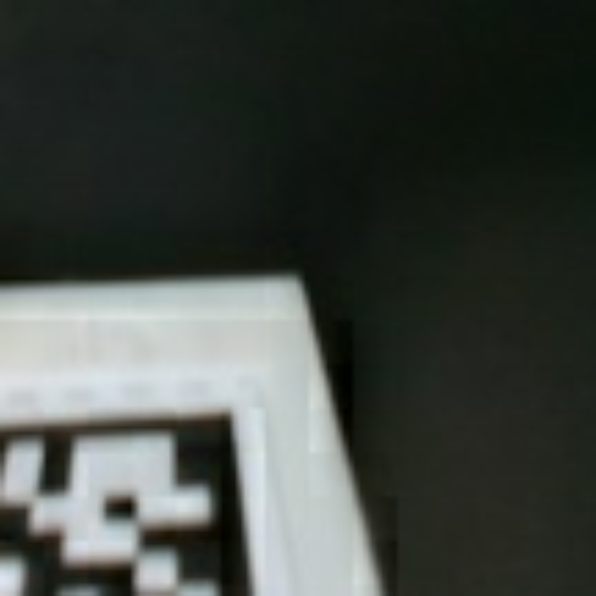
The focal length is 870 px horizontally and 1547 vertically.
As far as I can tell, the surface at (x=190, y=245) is 8.9 cm from the camera.
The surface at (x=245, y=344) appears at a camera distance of 7.6 cm.
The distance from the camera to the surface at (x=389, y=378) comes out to 9.5 cm.
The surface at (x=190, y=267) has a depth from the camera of 8.9 cm.
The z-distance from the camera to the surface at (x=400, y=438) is 9.7 cm.
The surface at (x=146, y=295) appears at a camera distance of 8.7 cm.
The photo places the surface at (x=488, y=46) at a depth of 9.0 cm.
